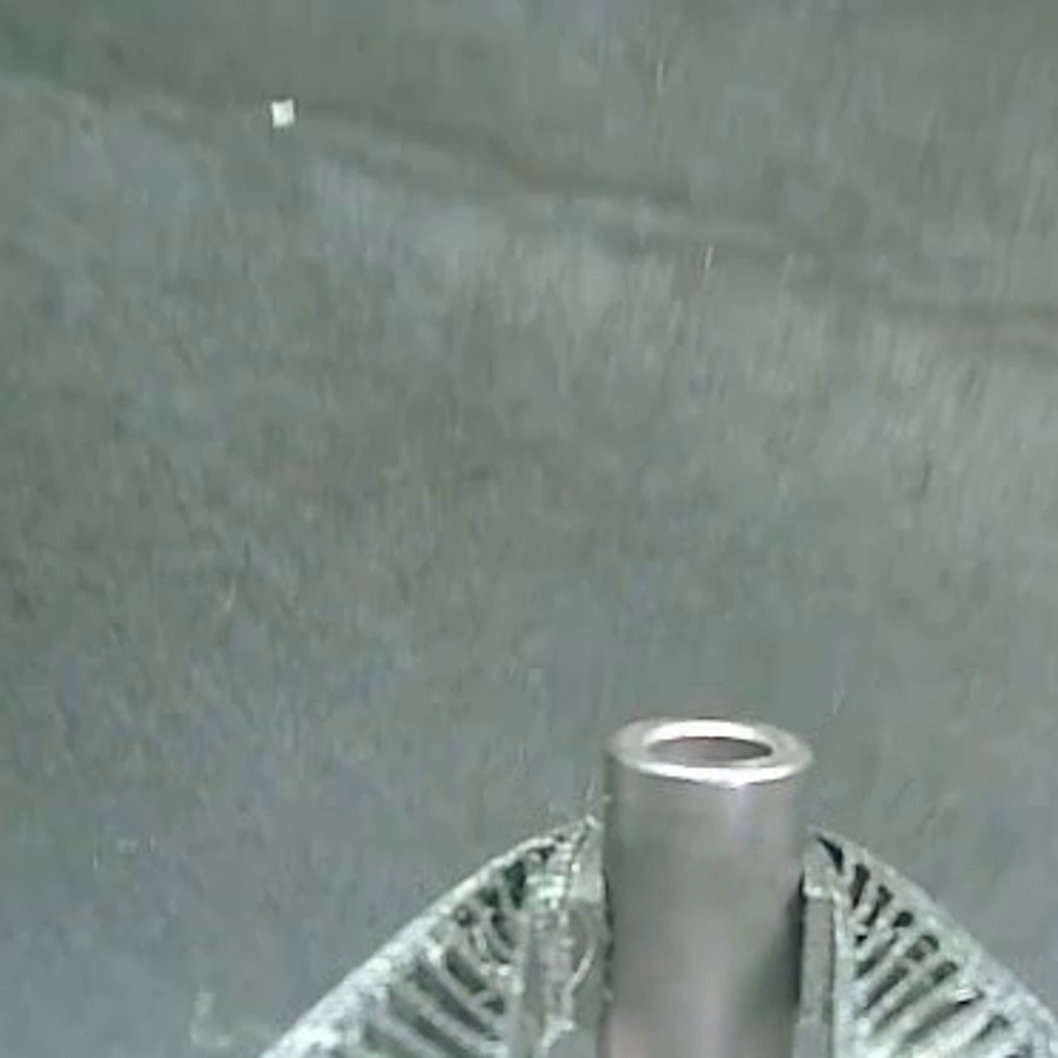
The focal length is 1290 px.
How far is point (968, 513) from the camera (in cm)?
24.1
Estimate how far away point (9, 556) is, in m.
0.23
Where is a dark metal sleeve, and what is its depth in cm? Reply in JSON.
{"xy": [703, 794], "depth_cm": 11.4}
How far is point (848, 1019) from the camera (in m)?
0.10
